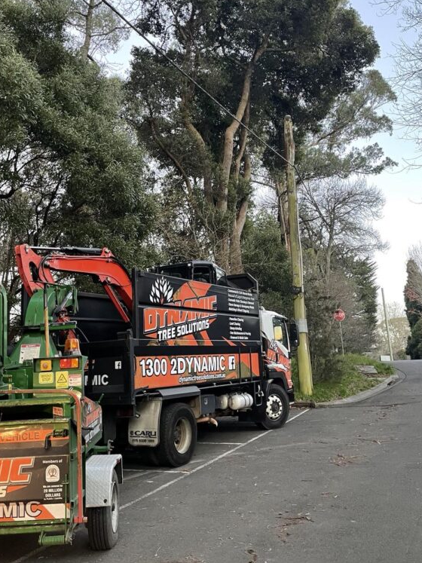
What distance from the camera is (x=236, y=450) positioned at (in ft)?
33.5

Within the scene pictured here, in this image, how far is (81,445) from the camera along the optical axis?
15.4 ft

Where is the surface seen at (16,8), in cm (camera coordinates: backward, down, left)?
(-1174, -588, 420)

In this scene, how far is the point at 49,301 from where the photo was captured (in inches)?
277

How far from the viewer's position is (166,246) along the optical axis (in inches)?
742

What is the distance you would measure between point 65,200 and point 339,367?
11463 mm

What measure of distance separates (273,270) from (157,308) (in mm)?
15577

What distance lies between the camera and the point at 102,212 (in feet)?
41.5

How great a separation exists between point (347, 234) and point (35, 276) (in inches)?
1550

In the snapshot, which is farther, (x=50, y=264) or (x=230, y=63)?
(x=230, y=63)

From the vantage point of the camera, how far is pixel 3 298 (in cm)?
586

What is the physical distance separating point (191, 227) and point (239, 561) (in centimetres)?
1614

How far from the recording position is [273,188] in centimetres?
3445

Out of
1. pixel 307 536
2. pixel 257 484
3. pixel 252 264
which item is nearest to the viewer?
pixel 307 536

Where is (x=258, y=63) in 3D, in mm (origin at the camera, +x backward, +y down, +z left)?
(-23788, -9482, -2082)

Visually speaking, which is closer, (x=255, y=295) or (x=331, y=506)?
(x=331, y=506)

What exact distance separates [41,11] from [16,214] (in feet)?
15.1

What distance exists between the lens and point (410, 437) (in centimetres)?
1016

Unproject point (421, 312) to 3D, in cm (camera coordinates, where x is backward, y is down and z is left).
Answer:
(-5613, 314, -2148)

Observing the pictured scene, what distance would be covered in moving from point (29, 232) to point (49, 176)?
135cm

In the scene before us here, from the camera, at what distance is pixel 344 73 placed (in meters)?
24.7

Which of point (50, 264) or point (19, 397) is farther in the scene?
point (50, 264)

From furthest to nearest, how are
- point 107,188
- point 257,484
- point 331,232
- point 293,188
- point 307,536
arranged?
point 331,232
point 293,188
point 107,188
point 257,484
point 307,536
